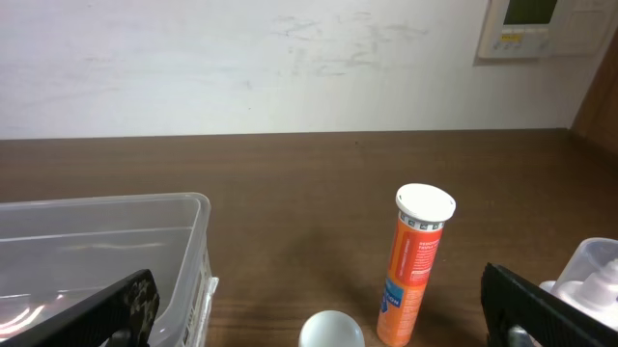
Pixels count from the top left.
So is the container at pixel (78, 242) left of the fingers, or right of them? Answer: Left.
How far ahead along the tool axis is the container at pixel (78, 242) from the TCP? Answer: 144 mm.
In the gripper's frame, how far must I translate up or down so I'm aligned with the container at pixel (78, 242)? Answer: 94 mm down.
